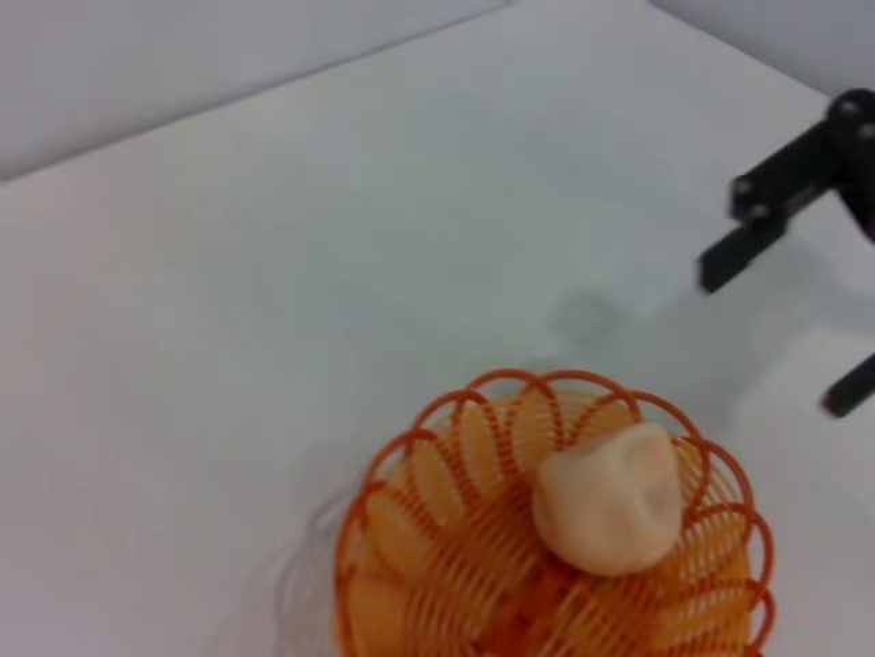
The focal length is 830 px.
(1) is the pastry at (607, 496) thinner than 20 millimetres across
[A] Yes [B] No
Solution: [B] No
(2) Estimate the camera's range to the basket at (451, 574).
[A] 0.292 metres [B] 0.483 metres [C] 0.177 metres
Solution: [A] 0.292 metres
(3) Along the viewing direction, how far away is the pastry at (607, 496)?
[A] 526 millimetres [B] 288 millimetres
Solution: [B] 288 millimetres
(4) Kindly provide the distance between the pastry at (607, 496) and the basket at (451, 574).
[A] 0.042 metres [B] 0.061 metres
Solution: [B] 0.061 metres
